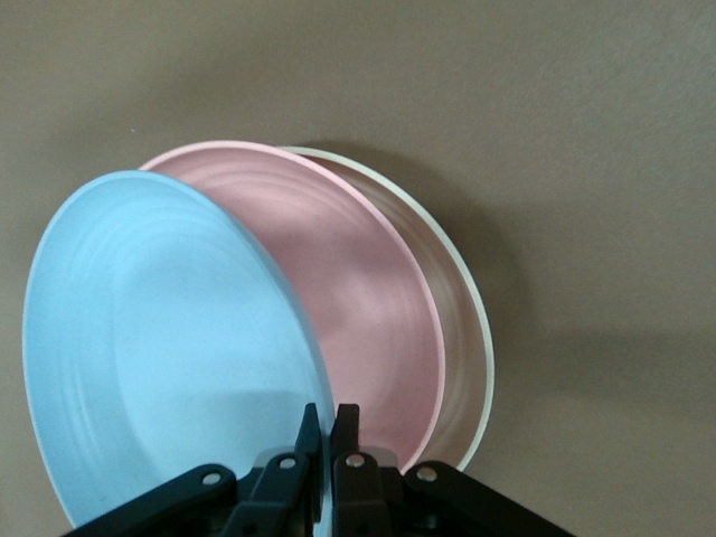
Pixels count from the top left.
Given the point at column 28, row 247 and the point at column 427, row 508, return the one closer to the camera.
That would be the point at column 427, row 508.
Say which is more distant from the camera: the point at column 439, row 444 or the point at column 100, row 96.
The point at column 100, row 96 is the farther one.
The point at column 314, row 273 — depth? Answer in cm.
22.3 centimeters from the camera.
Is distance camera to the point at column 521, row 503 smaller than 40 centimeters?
yep
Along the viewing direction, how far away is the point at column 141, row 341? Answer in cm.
22.1 centimeters from the camera.
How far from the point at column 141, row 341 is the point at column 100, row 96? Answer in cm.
The distance is about 16.5 centimeters.
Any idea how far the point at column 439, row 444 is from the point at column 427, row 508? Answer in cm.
Roughly 11.7 centimeters in a straight line.
